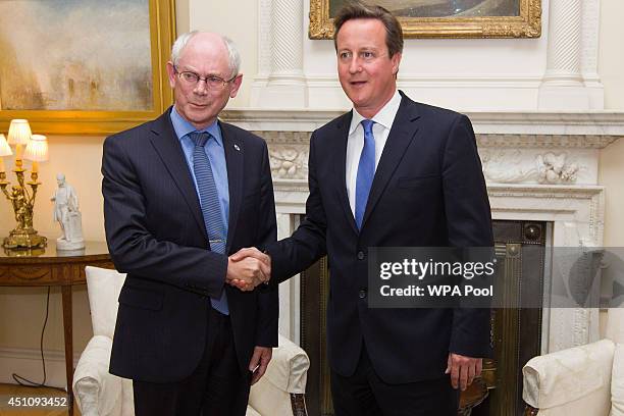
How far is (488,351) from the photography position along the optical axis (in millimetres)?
1998

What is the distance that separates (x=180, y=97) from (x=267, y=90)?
1.61m

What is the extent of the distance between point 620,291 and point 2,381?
372cm

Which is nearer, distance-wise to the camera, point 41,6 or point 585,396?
point 585,396

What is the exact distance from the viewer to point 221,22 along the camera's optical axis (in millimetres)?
3688

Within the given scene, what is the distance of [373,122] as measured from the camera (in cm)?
208

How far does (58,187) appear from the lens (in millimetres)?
3957

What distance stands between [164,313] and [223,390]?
30cm

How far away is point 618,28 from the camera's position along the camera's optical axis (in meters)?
3.35

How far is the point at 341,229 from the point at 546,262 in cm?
186

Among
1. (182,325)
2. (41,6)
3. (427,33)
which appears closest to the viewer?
(182,325)

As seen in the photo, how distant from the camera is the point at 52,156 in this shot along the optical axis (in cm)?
418

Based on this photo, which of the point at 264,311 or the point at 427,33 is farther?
the point at 427,33

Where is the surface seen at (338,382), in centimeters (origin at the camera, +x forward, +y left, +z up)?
(212, -8, -54)

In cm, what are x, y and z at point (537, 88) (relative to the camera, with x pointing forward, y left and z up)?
(343, -113, 60)

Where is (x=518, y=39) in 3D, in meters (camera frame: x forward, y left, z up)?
(3.42, -1.03, 0.84)

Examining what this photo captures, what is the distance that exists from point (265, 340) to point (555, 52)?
214 centimetres

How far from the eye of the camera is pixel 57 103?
409cm

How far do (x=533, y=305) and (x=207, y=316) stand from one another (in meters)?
2.15

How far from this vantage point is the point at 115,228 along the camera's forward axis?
6.41ft

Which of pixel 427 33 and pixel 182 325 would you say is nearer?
pixel 182 325

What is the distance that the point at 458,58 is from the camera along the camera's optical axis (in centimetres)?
348

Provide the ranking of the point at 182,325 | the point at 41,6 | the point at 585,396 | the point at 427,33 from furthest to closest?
the point at 41,6 > the point at 427,33 > the point at 585,396 > the point at 182,325
